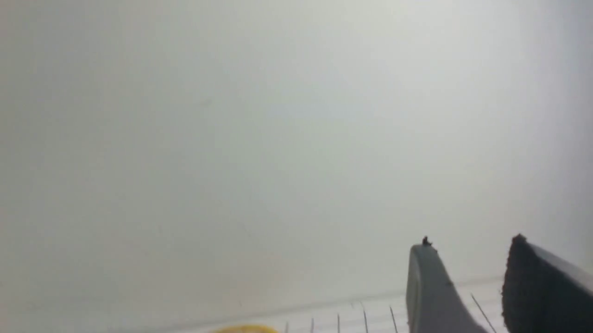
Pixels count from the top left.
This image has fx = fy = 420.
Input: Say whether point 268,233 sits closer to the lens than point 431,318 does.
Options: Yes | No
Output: No
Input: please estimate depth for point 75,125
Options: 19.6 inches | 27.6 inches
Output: 27.6 inches
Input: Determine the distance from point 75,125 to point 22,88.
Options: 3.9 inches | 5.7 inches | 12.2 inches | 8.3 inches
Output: 3.9 inches
